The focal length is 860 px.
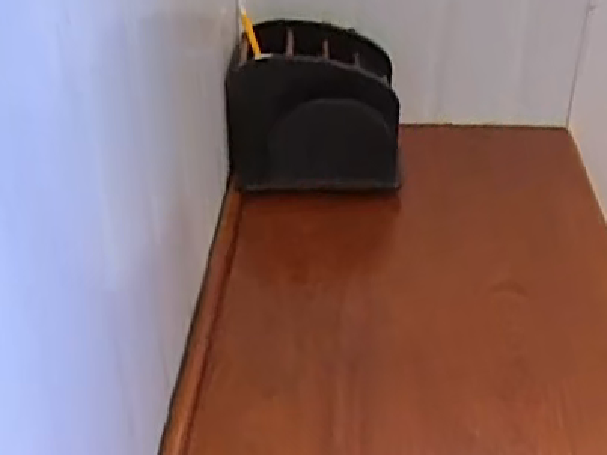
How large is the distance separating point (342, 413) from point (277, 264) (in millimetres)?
181

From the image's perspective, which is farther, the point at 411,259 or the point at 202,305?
the point at 411,259

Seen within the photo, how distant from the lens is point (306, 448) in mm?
632

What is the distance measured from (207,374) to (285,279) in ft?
0.496

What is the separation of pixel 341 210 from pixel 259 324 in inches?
7.81

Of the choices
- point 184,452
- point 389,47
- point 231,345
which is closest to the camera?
point 184,452

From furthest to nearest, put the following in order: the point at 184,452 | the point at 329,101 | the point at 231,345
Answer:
the point at 329,101 > the point at 231,345 > the point at 184,452

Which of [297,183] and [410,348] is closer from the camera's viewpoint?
[410,348]

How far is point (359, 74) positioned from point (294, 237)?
170 millimetres

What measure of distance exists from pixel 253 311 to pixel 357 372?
103 mm

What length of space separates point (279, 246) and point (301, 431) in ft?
0.729

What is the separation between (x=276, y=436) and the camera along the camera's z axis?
0.637m

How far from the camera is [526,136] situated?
1.023 meters

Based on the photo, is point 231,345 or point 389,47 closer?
point 231,345

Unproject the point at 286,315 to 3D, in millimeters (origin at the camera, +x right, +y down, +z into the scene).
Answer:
(-14, 76, 733)

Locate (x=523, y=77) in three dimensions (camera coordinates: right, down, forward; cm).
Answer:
(26.3, -17.9, 101.5)

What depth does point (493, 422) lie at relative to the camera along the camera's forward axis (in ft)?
2.198

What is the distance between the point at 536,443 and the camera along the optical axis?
662 millimetres

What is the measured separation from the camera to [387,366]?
27.84 inches

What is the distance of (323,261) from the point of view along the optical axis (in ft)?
2.656

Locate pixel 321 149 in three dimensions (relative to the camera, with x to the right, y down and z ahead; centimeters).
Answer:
(1.8, -7.7, 85.5)

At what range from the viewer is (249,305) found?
0.736 m

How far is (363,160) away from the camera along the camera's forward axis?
2.873 ft
